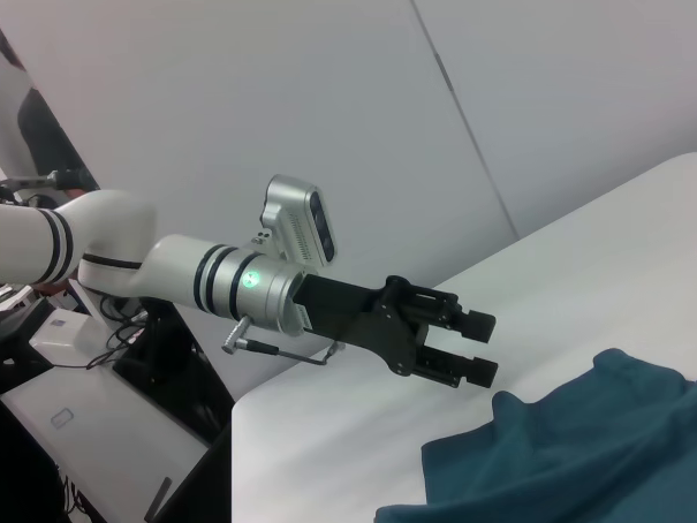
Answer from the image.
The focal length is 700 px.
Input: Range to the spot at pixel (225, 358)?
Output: 88.1 cm
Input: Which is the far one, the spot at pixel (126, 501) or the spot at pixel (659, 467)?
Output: The spot at pixel (126, 501)
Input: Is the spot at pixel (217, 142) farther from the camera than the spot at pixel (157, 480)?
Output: No
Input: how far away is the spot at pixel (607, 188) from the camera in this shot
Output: 93.3 cm
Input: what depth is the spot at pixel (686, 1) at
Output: 87.2 cm
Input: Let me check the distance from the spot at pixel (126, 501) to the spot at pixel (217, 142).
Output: 176.9 cm
